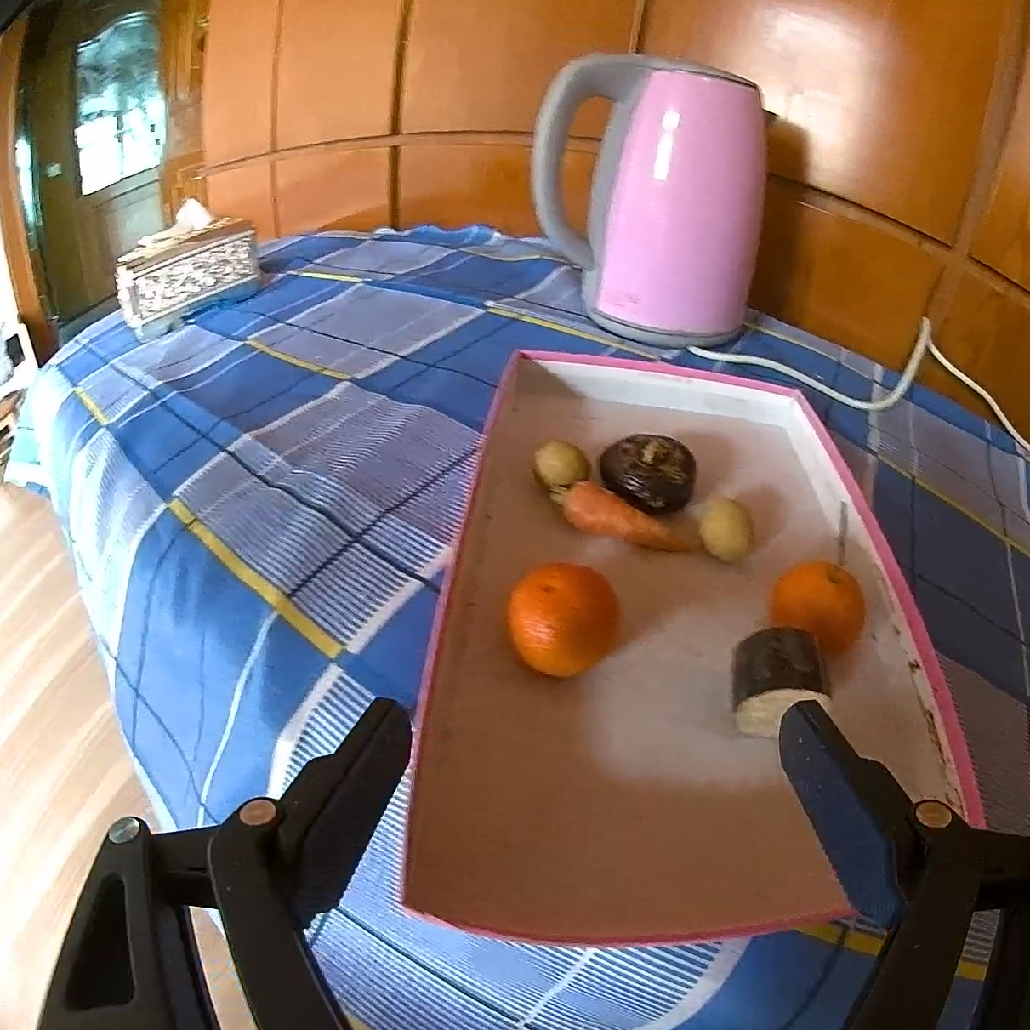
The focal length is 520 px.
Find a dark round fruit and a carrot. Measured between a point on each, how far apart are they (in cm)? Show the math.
Dark round fruit: at (647, 469), depth ≈ 23.6 cm
Carrot: at (590, 508), depth ≈ 22.2 cm
Offset across the image ≈ 3.2 cm
Depth offset = 23.6 - 22.2 = 1.4 cm
Distance = sqrt(offset across the image^2 + depth offset^2) = sqrt(3.2^2 + 1.4^2) = 3.5 cm
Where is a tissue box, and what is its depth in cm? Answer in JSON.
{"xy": [217, 274], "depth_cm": 39.8}
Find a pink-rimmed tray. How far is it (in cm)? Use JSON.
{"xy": [605, 804], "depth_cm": 15.2}
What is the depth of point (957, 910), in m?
0.04
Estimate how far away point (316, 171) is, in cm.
62.4
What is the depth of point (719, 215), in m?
0.32
